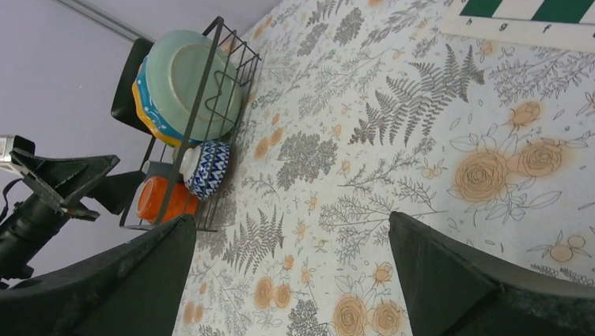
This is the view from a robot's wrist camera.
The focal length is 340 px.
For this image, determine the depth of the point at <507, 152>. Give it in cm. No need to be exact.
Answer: 26 cm.
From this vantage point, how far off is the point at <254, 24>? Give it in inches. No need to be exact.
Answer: 33 in.
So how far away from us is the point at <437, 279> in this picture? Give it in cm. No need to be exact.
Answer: 10 cm.
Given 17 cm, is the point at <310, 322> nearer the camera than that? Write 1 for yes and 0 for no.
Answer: 0
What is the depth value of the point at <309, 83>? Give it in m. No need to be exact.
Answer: 0.53 m.
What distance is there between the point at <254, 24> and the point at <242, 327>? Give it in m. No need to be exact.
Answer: 0.69 m.
